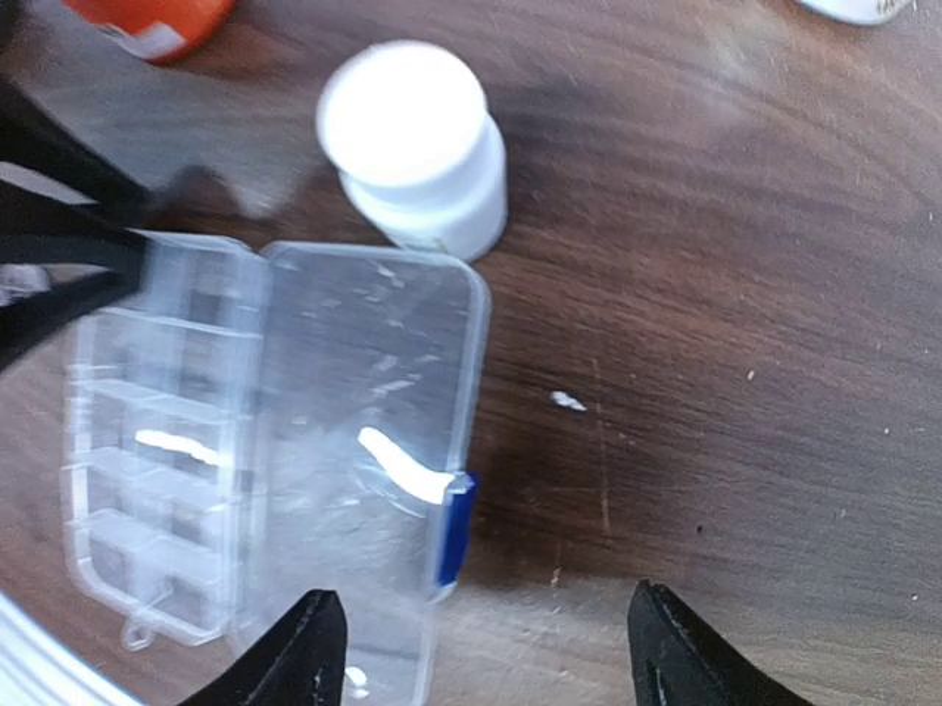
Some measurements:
**Question:** If both were the same real size, which would look bigger in the photo: the orange bottle at 158,30 or the small white bottle at 406,128?
**Answer:** the small white bottle

**Question:** To tow the small white bottle at 406,128 farther from the orange bottle at 158,30, which way should the robot drag it, right or left?
**Answer:** right

**Question:** If the orange bottle at 158,30's image x-coordinate (increasing rightward) were mistakenly reported using the small white bottle at 406,128's, would the value be too small or too large?
**Answer:** too large

